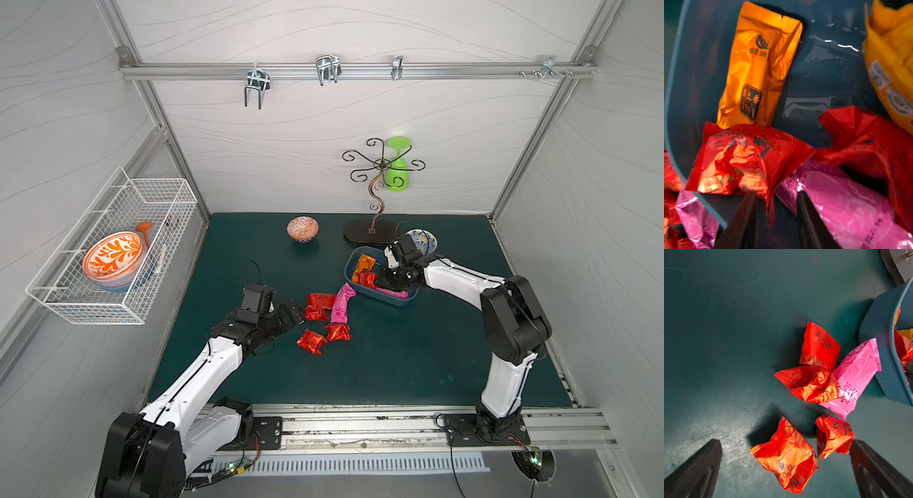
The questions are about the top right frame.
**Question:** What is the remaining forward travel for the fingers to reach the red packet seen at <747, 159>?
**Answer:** 1.0 centimetres

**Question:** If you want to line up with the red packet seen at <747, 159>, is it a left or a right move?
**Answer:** Left

